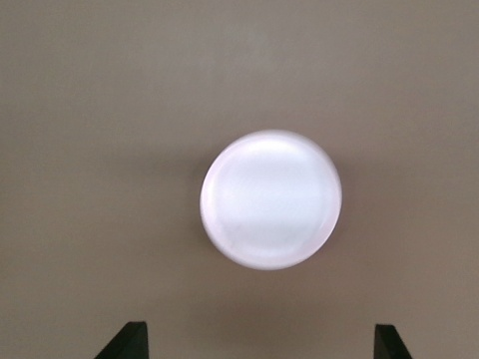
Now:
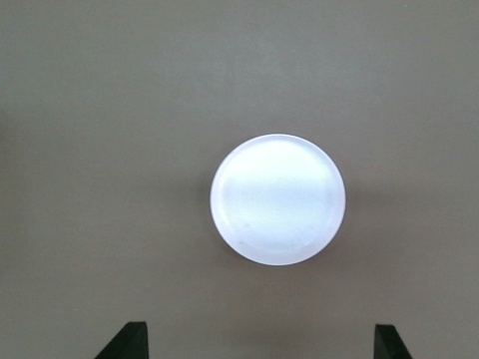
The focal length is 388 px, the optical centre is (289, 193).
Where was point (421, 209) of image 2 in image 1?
[417, 207]
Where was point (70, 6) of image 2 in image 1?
out of view
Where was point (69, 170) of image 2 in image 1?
[44, 173]
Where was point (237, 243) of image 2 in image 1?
[229, 247]
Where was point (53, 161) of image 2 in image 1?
[25, 163]
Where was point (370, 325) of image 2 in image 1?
[367, 322]
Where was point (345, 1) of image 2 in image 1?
out of view
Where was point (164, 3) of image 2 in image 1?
out of view
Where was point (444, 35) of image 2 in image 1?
[442, 27]
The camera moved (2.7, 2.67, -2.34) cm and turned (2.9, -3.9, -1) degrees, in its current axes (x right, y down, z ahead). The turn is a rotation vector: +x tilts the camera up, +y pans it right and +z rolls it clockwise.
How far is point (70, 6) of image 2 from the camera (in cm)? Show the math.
Match in image 1: out of view, so can't triangulate
Estimated depth ≈ 49.8 cm
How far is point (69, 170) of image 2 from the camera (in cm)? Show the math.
Match in image 1: (44, 173)
Lens distortion: small
Without the rotation = (44, 173) rotated by (-2.9, 3.9, 1) degrees = (80, 189)
Disparity in y = 189 - 170 = 19 px
Pixels from centre = 189 - 193 = -4 px
Depth = (focal length × move down - pixels from centre × move ahead) / disparity = (388 × 2.67 - (-4) × (-2.34)) / 19 = (1035.96 - 9.36) / 19 = 1026.6 / 19 = 54.0 cm
